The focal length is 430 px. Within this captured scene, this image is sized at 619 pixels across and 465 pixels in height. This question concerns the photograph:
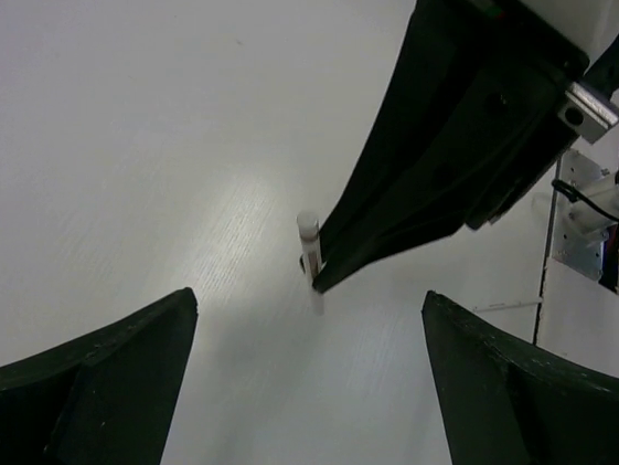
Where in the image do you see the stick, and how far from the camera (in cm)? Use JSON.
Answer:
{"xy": [310, 245], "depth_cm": 19.9}

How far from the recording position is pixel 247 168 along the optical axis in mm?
476

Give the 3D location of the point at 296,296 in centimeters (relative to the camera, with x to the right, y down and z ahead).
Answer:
(-1.3, 6.6, 44.5)

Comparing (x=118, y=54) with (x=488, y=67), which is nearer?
(x=488, y=67)

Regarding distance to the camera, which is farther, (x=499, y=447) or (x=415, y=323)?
(x=415, y=323)

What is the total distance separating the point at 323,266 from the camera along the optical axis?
0.203 m

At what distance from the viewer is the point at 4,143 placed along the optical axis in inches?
16.04

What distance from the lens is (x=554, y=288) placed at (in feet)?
1.825

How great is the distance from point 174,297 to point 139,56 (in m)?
0.426

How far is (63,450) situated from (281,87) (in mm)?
496

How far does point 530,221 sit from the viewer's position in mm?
586

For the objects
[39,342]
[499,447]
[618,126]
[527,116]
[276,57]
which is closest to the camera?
[499,447]

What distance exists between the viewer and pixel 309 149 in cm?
51.0

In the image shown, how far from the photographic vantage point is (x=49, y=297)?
0.376 meters

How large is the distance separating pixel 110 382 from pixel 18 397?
2.8cm

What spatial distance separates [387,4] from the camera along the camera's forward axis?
0.638m

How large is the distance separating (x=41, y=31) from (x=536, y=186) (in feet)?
2.090

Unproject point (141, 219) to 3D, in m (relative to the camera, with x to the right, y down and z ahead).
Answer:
(-0.161, -0.012, 0.423)
